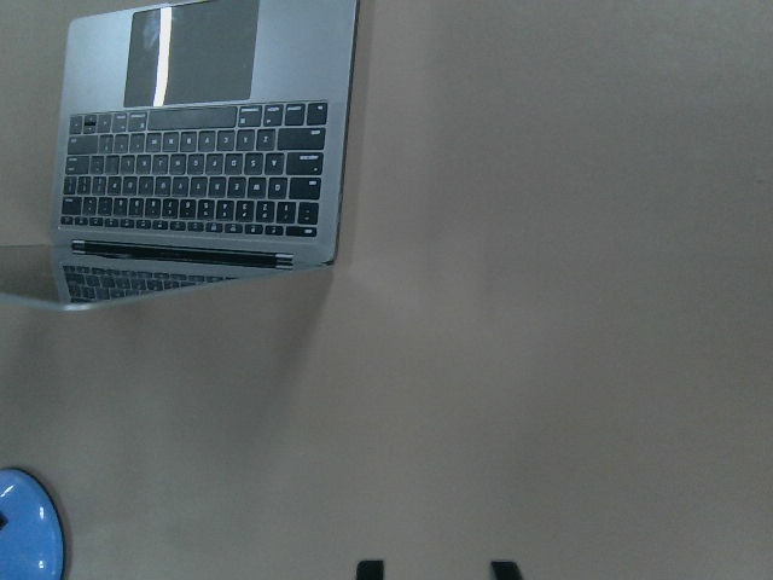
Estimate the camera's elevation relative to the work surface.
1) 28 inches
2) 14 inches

2) 14 inches

